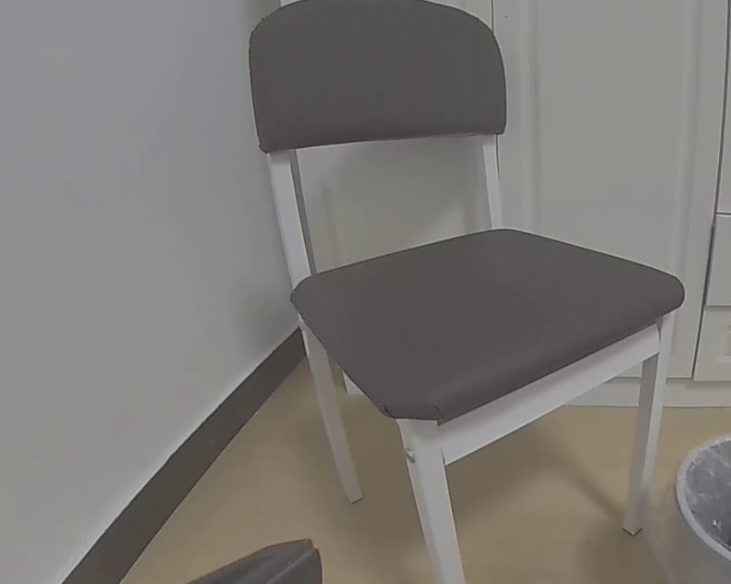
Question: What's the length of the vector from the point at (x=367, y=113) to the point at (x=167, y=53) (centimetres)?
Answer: 52.9 centimeters.

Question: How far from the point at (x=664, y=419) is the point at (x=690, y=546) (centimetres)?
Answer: 57.7 centimeters.

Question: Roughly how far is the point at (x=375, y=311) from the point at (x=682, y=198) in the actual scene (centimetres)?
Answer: 59.9 centimeters.

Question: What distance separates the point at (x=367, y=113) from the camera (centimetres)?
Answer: 64.9 centimeters.

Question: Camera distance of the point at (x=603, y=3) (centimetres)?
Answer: 64.8 centimeters.

